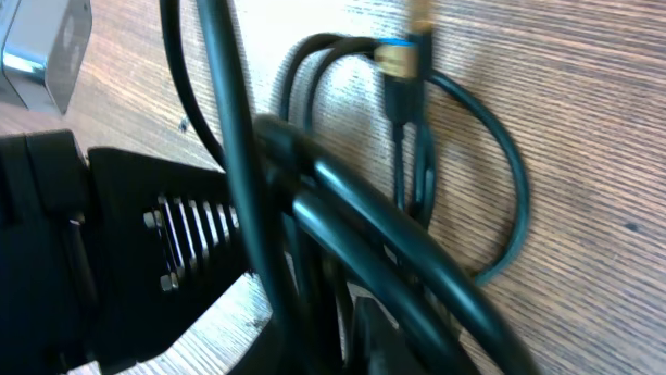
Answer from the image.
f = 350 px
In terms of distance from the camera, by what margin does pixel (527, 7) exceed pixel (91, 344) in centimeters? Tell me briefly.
Roughly 4.6 centimetres farther from the camera.
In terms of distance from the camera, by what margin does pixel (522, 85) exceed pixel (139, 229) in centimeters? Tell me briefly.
Roughly 3.6 centimetres farther from the camera.
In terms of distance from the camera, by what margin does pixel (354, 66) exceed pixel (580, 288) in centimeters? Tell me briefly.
Roughly 3.9 centimetres farther from the camera.
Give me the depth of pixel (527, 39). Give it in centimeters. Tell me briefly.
Roughly 14.2 centimetres.
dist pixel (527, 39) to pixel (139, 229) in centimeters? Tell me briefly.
Close to 16.0 centimetres.
